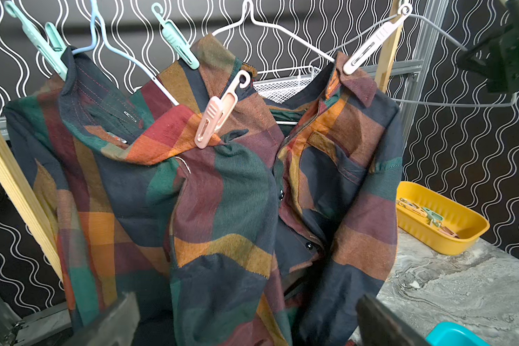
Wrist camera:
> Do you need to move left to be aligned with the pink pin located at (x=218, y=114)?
Yes.
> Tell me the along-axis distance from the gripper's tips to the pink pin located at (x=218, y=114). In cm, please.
13.8 cm ahead.
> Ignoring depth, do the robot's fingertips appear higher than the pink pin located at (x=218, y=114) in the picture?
No.
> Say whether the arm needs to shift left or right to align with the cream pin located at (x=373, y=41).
right
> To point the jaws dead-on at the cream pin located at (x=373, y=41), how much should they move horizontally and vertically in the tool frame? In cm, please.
The gripper should go 12.7 cm right and 9.5 cm up.
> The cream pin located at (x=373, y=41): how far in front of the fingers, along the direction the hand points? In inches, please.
That'd be 8.1 in.
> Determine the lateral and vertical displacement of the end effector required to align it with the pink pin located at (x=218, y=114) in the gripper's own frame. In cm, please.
In the gripper frame, pointing the fingers straight at the pink pin located at (x=218, y=114) calls for a shift of 2.5 cm left and 4.2 cm up.
